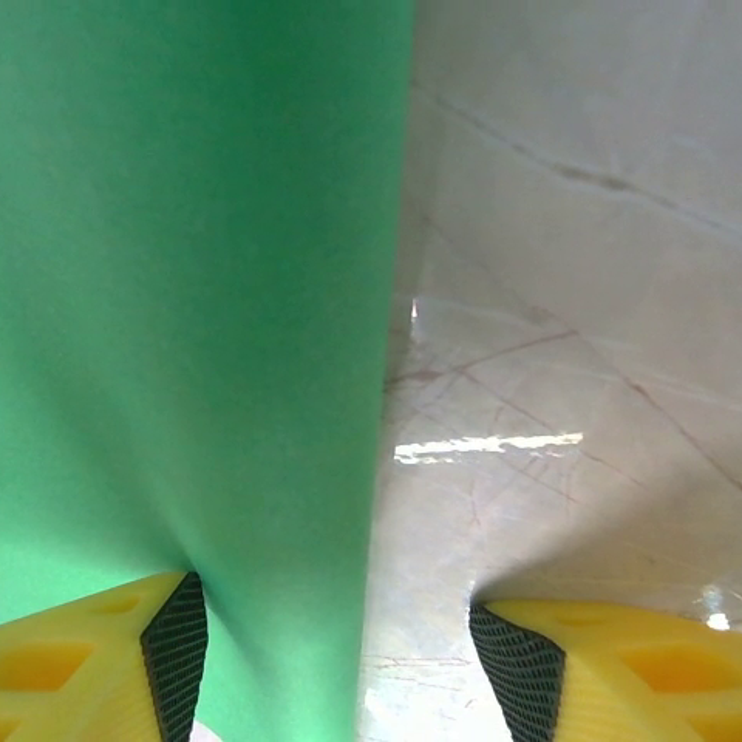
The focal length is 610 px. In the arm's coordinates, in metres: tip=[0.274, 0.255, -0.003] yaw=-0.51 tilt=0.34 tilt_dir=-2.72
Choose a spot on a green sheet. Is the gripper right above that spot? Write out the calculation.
Green sheet: at (125, 204)
Spot straight below the gripper: (353, 602)
Gap right in the image ≈ -0.020 m
Gap up in the image ≈ 0.064 m
Image right, in the arm's axes = (cos(yaw), sin(yaw)) = (cos(-0.51), sin(-0.51)) = (0.873, -0.488)
Image up, in the arm's axes = (-sin(yaw), cos(yaw)) = (0.488, 0.873)
Move = gap right × image right + gap up × image up = -0.020 × (0.873, -0.488) + 0.064 × (0.488, 0.873) = (0.014, 0.066) m
Target = tip + move = (0.274, 0.255) + (0.014, 0.066) = (0.288, 0.321) m
Length of the move = √(0.014² + 0.066²) = 0.067 m
Lined up (within 0.02 m)? 0.067 ≥ 0.02, so no
